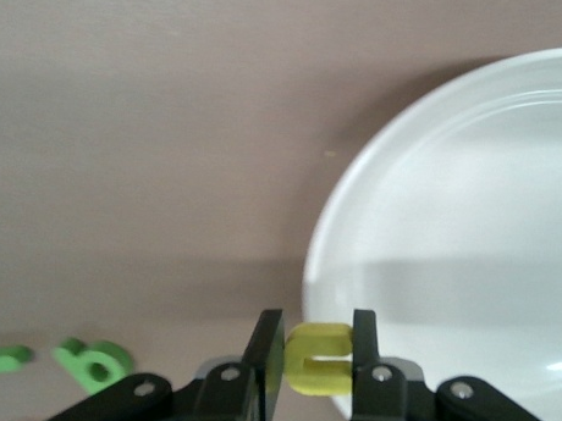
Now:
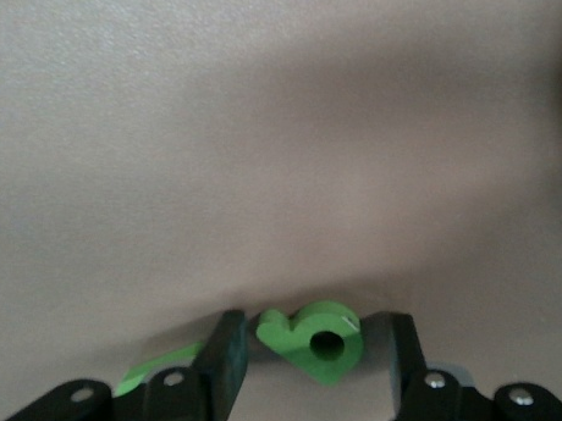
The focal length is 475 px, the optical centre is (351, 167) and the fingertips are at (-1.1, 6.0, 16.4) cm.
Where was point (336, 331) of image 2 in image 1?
[105, 364]
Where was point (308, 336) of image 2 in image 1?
[87, 363]
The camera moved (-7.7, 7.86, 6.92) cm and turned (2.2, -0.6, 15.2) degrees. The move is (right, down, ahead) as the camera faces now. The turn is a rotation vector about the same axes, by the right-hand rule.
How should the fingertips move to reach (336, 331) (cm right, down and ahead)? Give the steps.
In image 1: (105, 364)
Lens distortion: small
Without the rotation = (105, 364) rotated by (-2.2, 0.6, -15.2) degrees = (170, 443)
Parallax in x = 170 - 336 = -166 px
Pixels from centre = 170 - 351 = -181 px
Depth = (focal length * move right - pixels from centre * move ahead) / parallax = (475 * (-7.7) - (-181) * 6.92) / (-166) = (-3657.5 - (-1252.52)) / (-166) = -2404.98 / (-166) = 14.5 cm
Right of the camera = (x - centre x) * depth / focal length = (336 - 351) * 14.5 / 475 = -0.5 cm
Down from the camera = (y - centre y) * depth / focal length = (331 - 167) * 14.5 / 475 = 5.0 cm
From the fingertips = (right, down, depth) - fingertips = (-0.5, 5.0, 14.5) - (-1.1, 6.0, 16.4) = (0.6, -1.0, -1.9) cm
Between the fingers? maybe
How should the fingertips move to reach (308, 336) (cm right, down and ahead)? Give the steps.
In image 1: (87, 363)
Lens distortion: small
Without the rotation = (87, 363) rotated by (-2.2, 0.6, -15.2) degrees = (152, 447)
Parallax in x = 152 - 308 = -156 px
Pixels from centre = 152 - 351 = -199 px
Depth = (focal length * move right - pixels from centre * move ahead) / parallax = (475 * (-7.7) - (-199) * 6.92) / (-156) = (-3657.5 - (-1377.08)) / (-156) = -2280.42 / (-156) = 14.6 cm
Right of the camera = (x - centre x) * depth / focal length = (308 - 351) * 14.6 / 475 = -1.3 cm
Down from the camera = (y - centre y) * depth / focal length = (336 - 167) * 14.6 / 475 = 5.2 cm
From the fingertips = (right, down, depth) - fingertips = (-1.3, 5.2, 14.6) - (-1.1, 6.0, 16.4) = (-0.2, -0.8, -1.8) cm
Between the fingers? yes
